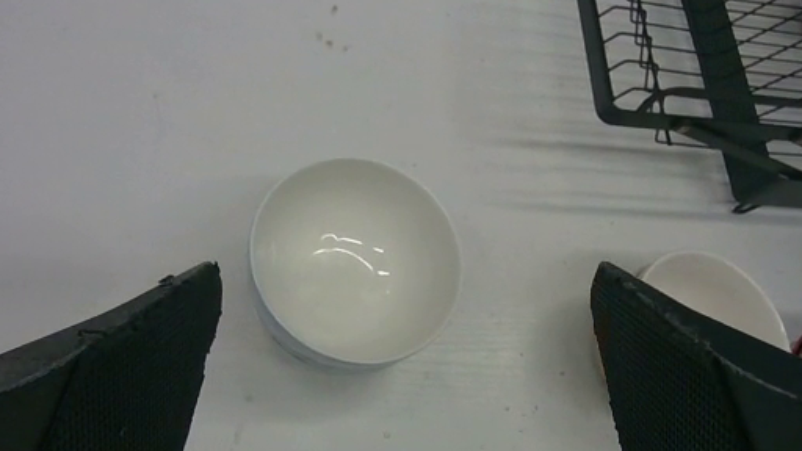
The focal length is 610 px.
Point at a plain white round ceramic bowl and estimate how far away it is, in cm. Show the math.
Pixel: (707, 282)
Edge pixels: (656, 260), (779, 316)
Span in pixels = √((779 - 656)² + (316 - 260)²) = 135 px
Actual span ≈ 9.3 cm
Distance from the camera = focal length × actual span / span in pixels = 610 × 9.3 / 135 = 42.0 cm
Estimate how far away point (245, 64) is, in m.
0.482
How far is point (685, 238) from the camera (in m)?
0.511
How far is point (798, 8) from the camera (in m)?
0.642
